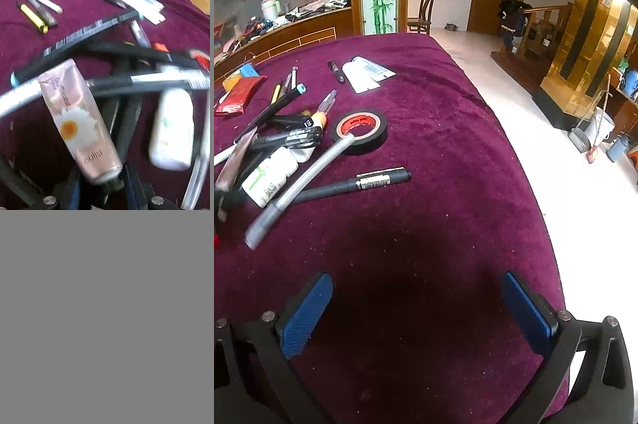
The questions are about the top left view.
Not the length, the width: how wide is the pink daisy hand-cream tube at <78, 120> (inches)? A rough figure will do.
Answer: approximately 1 inch
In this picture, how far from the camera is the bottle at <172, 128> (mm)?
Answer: approximately 117 millimeters
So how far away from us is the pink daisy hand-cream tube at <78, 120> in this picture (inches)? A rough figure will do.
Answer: approximately 4 inches
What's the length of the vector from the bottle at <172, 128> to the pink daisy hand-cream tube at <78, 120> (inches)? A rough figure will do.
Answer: approximately 3 inches
